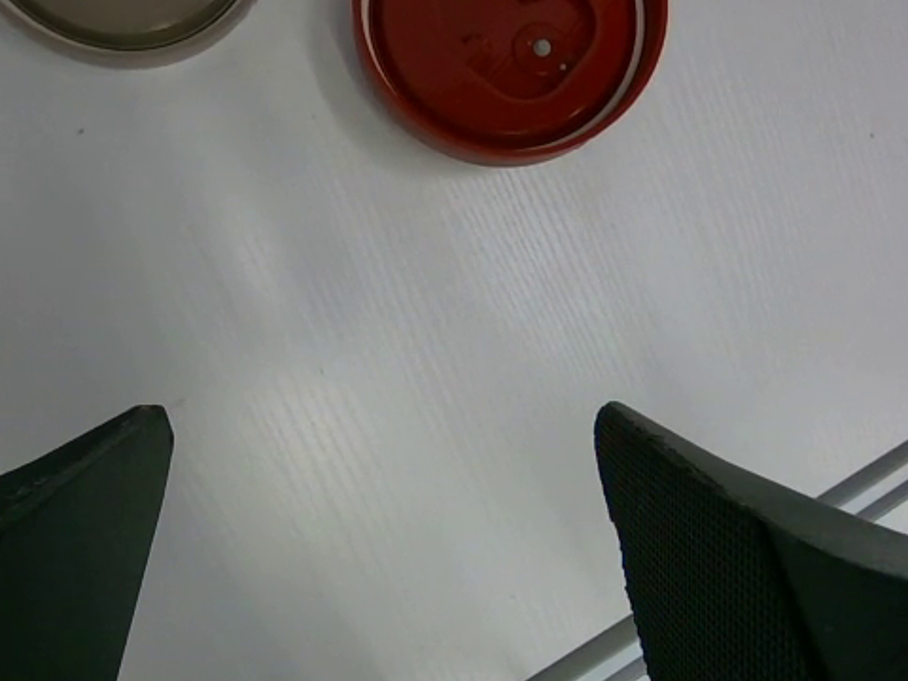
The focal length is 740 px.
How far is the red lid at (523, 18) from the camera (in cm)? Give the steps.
True size ~ 11.6 cm
Edge pixels: (354, 18), (666, 18)
Size in the image = 666 - 354 = 312 px
Distance from the camera = focal length * true size / size in the image = 740 * 11.6 / 312 = 27.5 cm
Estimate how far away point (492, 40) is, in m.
0.280
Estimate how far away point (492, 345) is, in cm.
31.6
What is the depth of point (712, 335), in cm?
34.3
